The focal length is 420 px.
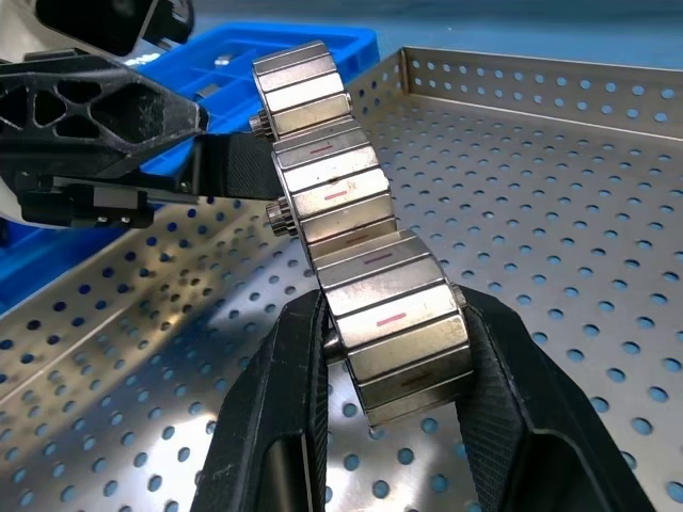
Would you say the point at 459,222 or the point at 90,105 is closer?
the point at 90,105

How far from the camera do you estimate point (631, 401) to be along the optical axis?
0.506 feet

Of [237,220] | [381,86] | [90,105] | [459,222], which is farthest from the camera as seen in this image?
[381,86]

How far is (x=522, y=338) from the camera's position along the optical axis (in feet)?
0.23

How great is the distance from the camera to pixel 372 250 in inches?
3.65

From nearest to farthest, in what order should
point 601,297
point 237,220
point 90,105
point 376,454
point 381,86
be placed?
1. point 90,105
2. point 376,454
3. point 601,297
4. point 237,220
5. point 381,86

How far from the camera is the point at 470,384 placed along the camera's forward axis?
0.261 ft

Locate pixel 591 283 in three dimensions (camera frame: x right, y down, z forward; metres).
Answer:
(0.115, 0.012, 0.192)

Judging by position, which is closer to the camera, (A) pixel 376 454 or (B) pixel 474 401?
(B) pixel 474 401

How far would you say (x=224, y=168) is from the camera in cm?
17.5

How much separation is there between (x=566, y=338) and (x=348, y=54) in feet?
0.81

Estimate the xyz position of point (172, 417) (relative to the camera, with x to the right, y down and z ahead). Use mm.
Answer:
(-78, 75, 196)

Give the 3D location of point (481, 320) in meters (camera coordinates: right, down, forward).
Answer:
(0.026, 0.011, 0.076)

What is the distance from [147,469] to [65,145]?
0.14 metres

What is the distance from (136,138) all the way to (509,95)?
0.28 meters

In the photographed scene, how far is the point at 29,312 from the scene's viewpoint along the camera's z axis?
0.711 ft

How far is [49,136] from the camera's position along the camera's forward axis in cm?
10.4

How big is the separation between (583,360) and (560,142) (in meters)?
0.16

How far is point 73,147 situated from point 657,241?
0.783ft

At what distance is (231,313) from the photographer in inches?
9.25

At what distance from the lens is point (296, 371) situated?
66 mm

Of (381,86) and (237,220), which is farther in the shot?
(381,86)

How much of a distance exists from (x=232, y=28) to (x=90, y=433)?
1.387ft
